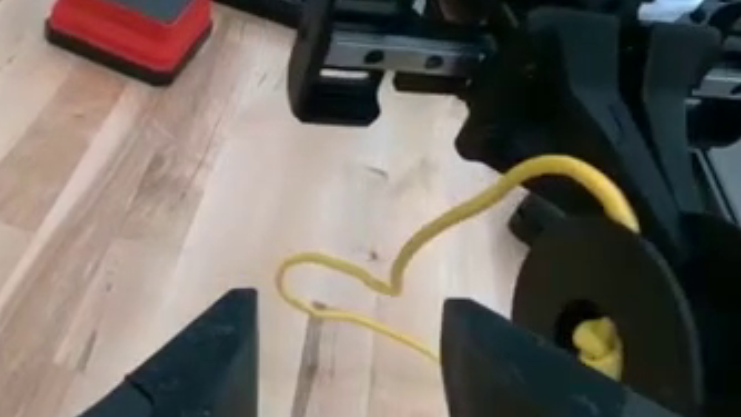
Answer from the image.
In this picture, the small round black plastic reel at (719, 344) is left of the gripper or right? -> Right.
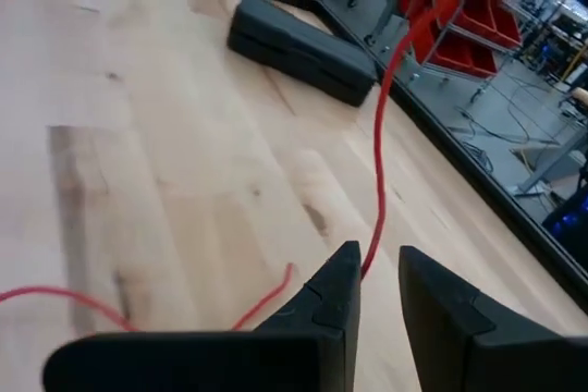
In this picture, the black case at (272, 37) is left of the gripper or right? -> Left.
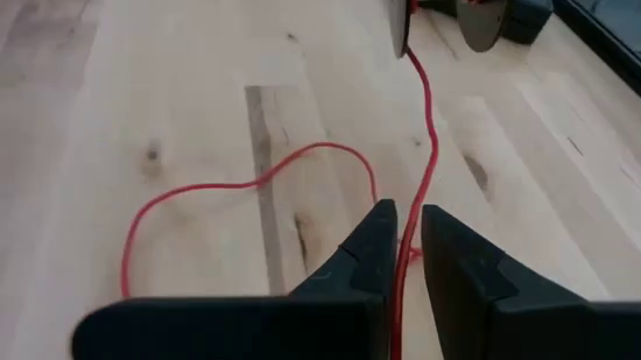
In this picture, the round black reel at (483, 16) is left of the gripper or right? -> Right.
